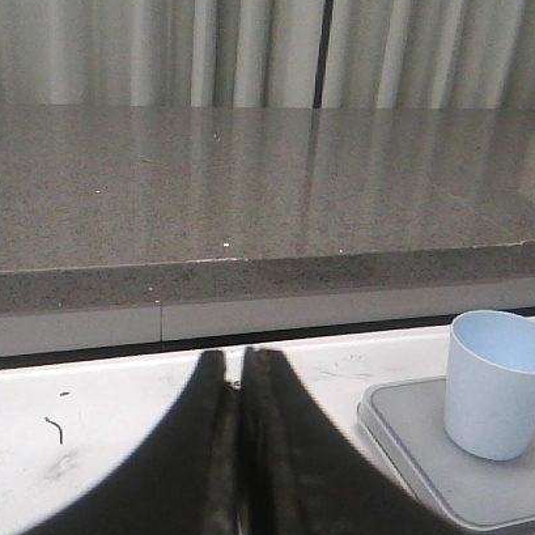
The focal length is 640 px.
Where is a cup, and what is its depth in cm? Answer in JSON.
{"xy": [516, 379], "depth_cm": 40.6}
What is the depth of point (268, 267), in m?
0.597
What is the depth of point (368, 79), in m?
1.251
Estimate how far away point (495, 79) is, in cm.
130.0
